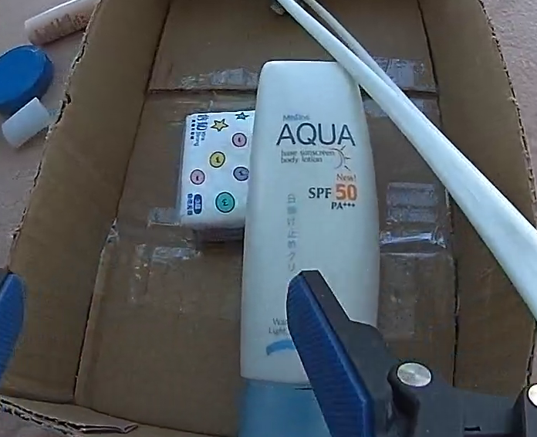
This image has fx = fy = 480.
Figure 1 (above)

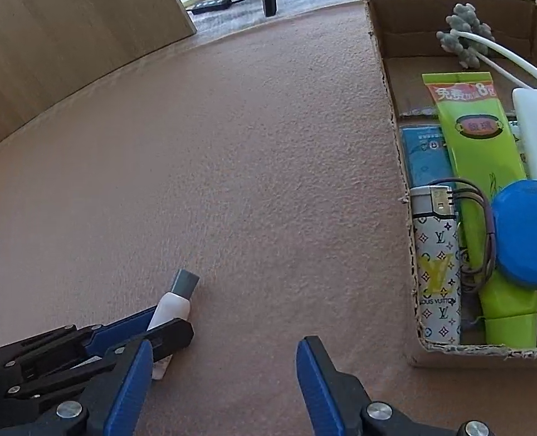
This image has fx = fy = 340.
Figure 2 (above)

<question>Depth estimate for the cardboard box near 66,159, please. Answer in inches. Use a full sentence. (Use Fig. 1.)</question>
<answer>Seen from the camera, the cardboard box near 66,159 lies at a depth of 7.0 in.</answer>
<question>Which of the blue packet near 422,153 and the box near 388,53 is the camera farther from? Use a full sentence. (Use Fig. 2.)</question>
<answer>For the blue packet near 422,153 versus the box near 388,53, the deeper object is the box.</answer>
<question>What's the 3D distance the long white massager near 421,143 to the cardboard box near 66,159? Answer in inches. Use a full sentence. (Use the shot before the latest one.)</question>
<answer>The 3D distance between the long white massager near 421,143 and the cardboard box near 66,159 comes to 5.3 in.</answer>
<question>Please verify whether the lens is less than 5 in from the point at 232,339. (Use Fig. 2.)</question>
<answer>no</answer>
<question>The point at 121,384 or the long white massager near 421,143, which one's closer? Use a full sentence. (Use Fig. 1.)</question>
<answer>Between the long white massager near 421,143 and the point at 121,384, the lens is nearest to the long white massager near 421,143.</answer>
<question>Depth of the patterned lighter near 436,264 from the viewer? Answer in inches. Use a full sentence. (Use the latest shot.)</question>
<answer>The distance from the camera to the patterned lighter near 436,264 is 5.8 in.</answer>
